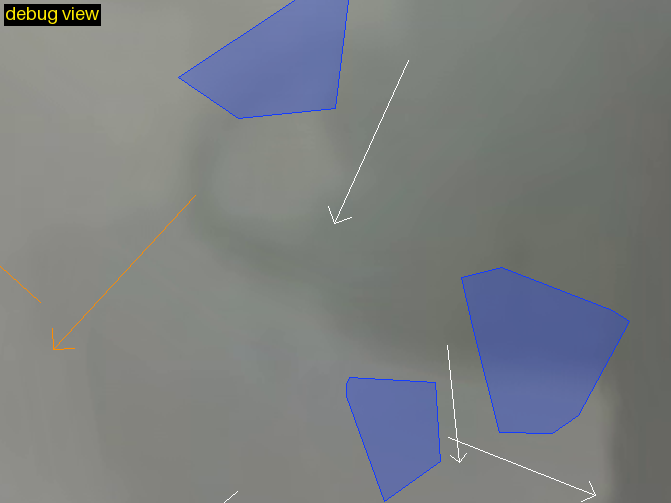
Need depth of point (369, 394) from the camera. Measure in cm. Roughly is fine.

Looks like 28 cm.

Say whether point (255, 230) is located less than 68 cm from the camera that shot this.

Yes.

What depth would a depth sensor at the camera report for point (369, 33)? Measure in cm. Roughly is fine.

It's about 30 cm away.

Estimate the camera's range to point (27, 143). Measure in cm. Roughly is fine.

Somewhere near 31 cm.

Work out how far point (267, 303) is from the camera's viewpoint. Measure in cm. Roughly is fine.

About 29 cm from the camera.

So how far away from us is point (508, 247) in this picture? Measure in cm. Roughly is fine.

Its depth is about 28 cm.

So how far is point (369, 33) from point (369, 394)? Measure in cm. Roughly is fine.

9 cm or so.

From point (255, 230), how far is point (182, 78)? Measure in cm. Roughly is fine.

I get 5 cm.

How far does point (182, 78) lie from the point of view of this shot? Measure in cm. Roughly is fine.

Approximately 31 cm.

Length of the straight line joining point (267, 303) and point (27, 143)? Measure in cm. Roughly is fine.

8 cm or so.

